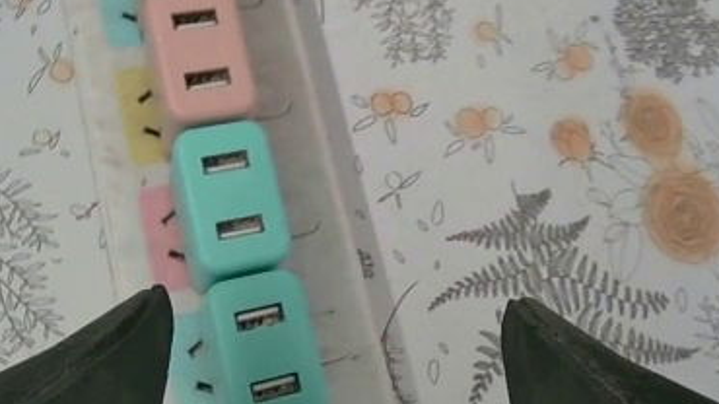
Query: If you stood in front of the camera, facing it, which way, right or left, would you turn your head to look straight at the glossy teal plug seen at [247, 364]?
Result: right
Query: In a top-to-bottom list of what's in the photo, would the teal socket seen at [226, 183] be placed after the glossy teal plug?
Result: no
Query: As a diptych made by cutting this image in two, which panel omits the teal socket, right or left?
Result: right
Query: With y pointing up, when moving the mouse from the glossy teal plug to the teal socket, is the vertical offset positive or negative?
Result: positive
